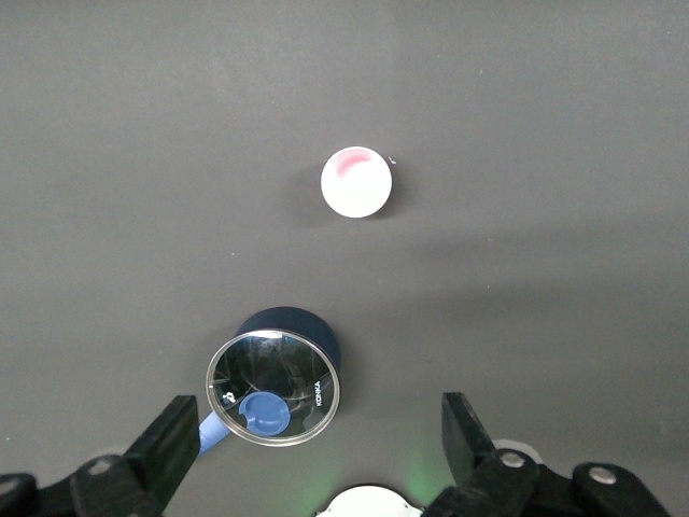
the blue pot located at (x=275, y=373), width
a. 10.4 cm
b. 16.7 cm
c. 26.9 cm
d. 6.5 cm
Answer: b
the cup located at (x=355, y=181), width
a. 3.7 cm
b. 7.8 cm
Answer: b
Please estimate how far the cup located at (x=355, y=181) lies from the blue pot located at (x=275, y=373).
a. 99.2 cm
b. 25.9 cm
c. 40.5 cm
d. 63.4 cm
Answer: b
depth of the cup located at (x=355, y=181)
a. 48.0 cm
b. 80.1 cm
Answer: a
